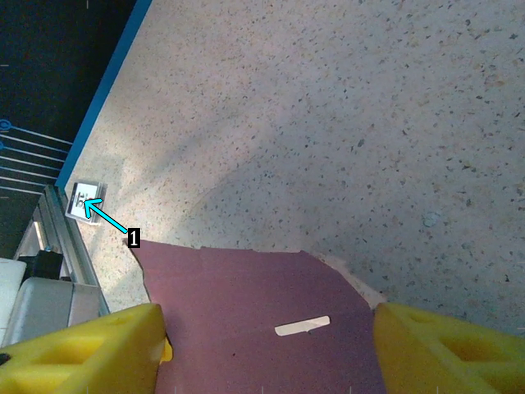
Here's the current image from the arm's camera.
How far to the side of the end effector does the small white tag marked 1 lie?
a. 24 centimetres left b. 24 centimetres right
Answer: a
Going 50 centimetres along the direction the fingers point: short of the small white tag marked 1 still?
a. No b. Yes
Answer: a
